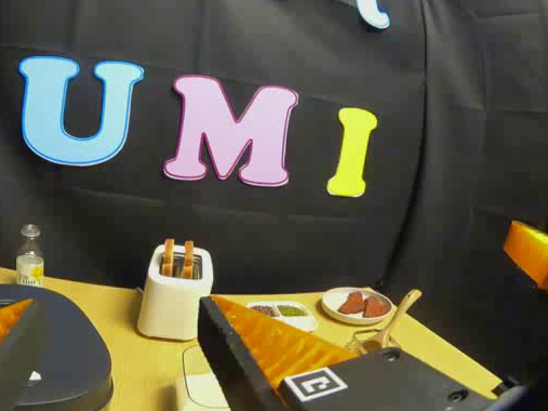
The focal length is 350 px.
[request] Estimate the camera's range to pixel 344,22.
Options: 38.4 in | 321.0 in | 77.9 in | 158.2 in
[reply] 38.4 in
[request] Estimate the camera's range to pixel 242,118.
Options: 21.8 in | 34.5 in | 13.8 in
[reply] 34.5 in
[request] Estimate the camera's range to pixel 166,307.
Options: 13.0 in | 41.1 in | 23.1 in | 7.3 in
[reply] 23.1 in
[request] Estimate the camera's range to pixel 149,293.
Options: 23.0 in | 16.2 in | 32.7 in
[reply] 23.0 in
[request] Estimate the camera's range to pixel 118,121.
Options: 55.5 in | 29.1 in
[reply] 29.1 in
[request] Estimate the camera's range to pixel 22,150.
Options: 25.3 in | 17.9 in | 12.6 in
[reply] 25.3 in
